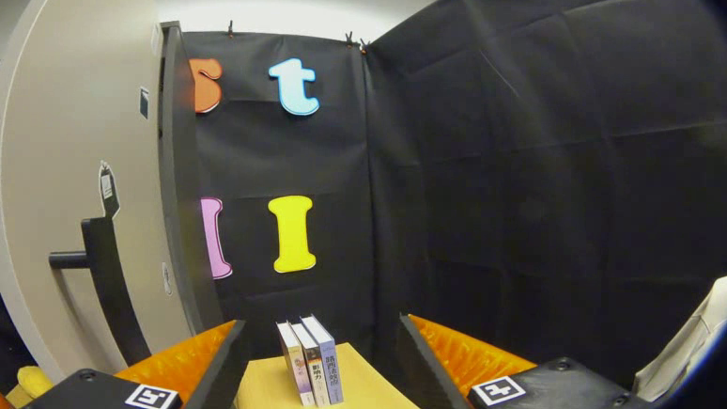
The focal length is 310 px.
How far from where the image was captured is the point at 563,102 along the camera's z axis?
54.5cm

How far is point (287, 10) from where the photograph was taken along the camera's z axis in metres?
1.08

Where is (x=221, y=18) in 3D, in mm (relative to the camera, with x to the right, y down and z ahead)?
(-569, -894, 927)

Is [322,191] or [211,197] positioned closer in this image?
[211,197]

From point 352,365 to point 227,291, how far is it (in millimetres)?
522

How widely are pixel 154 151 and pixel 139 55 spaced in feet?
0.50

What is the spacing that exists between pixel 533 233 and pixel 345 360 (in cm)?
67.9

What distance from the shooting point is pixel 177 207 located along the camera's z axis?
37.1cm

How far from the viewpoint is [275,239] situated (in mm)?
1042

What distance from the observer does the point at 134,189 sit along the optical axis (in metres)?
0.25

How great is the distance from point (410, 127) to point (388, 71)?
0.997 ft

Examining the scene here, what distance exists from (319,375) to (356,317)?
2.183 feet

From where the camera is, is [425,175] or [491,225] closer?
[491,225]

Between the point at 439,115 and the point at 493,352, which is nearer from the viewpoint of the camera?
the point at 493,352

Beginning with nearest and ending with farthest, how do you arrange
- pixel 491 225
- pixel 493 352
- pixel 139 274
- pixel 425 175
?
pixel 493 352 < pixel 139 274 < pixel 491 225 < pixel 425 175

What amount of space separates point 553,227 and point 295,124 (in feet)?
3.10

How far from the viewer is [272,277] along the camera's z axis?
1.04m

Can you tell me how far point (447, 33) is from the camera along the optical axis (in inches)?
31.22

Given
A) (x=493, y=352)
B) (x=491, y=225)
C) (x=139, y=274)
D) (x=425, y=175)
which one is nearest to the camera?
(x=493, y=352)

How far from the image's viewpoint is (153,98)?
12.60 inches

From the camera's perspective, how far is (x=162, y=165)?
35.3 cm

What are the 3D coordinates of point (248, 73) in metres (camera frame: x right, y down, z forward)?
(-0.421, -0.560, 0.968)

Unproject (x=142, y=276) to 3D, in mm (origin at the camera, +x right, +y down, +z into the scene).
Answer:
(-223, 91, 239)
